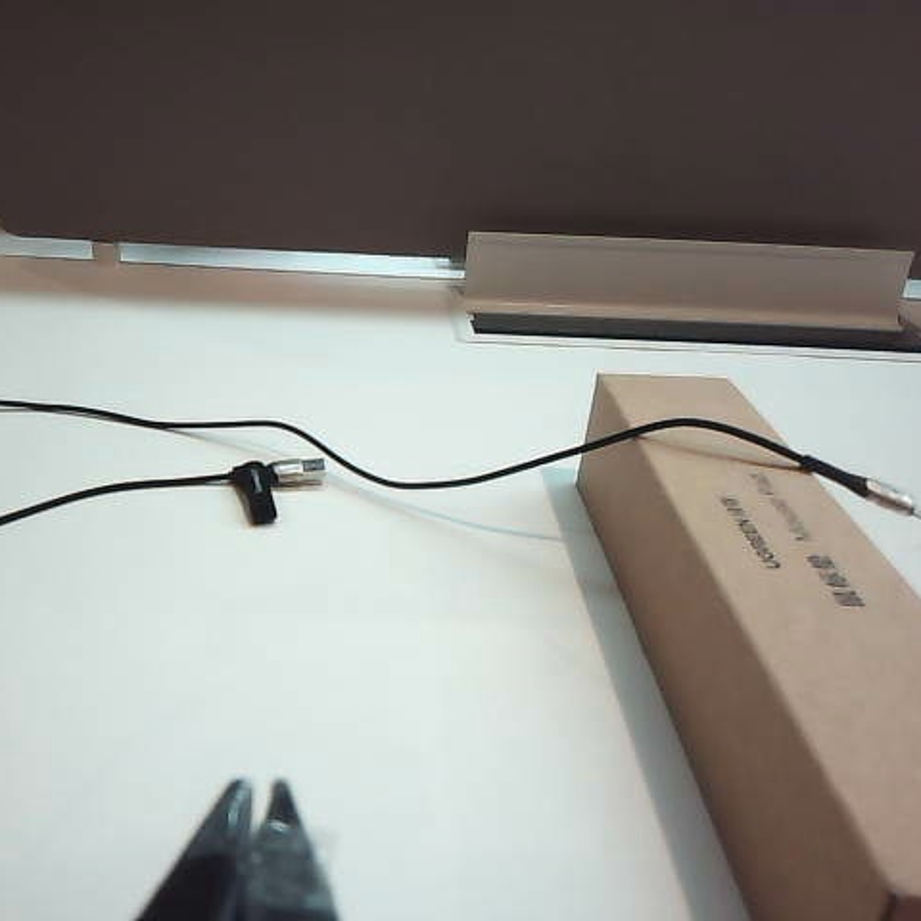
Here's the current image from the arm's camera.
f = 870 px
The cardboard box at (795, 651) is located 0.218 metres from the end effector's fingertips.
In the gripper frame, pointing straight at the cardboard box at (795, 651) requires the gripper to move down.
